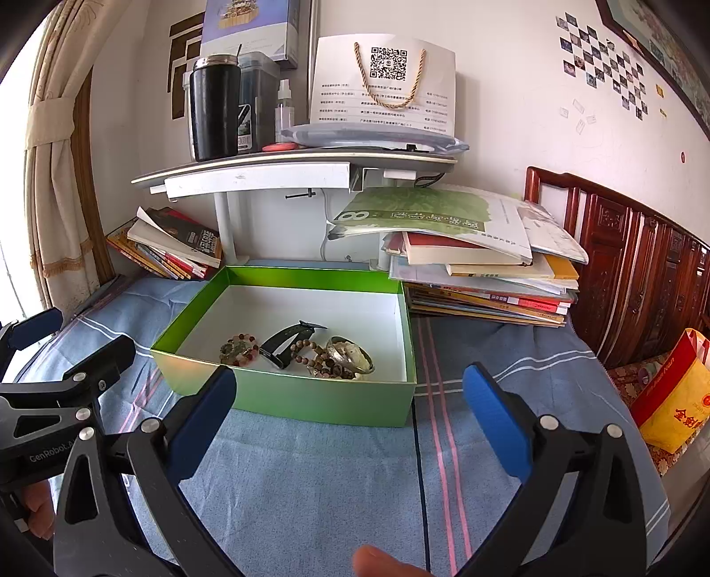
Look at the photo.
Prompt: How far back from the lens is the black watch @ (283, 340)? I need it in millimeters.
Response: 313mm

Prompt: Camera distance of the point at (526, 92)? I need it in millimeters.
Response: 396mm

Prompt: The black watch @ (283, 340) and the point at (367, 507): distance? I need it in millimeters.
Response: 206mm

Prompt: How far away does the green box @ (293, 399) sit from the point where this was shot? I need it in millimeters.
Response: 236mm

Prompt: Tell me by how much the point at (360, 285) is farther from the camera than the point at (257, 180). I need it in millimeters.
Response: 126mm

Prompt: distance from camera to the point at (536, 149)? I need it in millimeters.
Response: 458mm

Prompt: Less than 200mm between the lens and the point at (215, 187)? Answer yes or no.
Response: No

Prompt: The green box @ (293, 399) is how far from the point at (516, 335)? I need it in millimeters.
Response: 326mm

